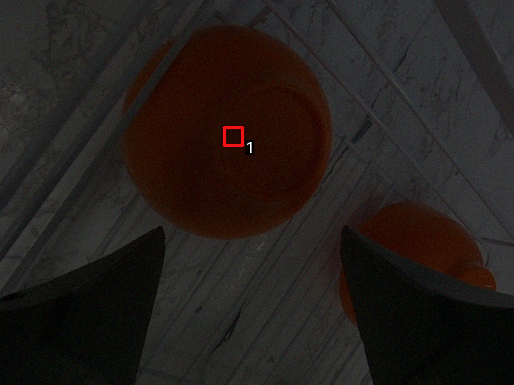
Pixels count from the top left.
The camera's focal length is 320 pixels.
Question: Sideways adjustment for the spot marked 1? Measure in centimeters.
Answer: 0.6 centimeters to the left

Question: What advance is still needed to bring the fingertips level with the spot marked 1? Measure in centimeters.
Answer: about 1.4 centimeters

